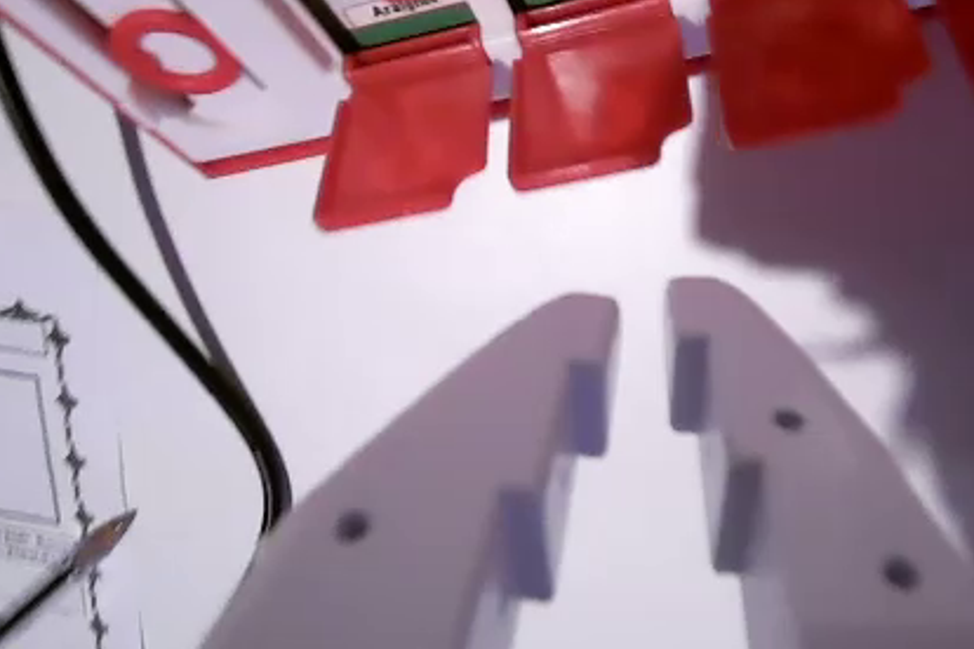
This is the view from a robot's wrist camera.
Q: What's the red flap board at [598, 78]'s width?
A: about 3 cm
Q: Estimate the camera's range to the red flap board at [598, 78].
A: about 13 cm
